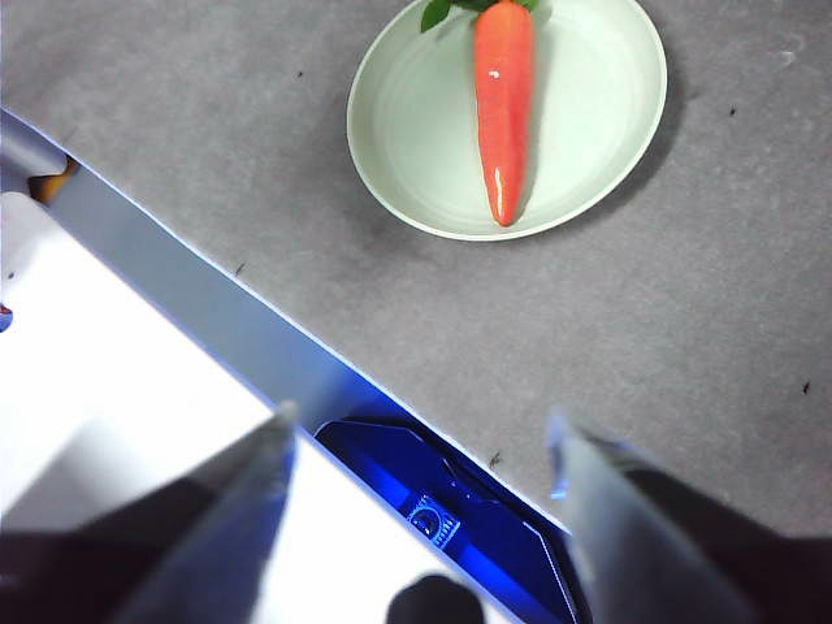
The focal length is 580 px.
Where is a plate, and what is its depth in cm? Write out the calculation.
Position in the image: (585, 117)
Edges: (347, 120), (659, 120)
Size in pixels = 659 − 347 = 312 px
Real size ≈ 19.3 cm
Distance from the camera = focal length × real size / size in pixels = 580 × 19.3 / 312 = 35.9 cm
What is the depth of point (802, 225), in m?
0.317
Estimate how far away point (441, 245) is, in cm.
37.2
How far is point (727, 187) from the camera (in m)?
0.334
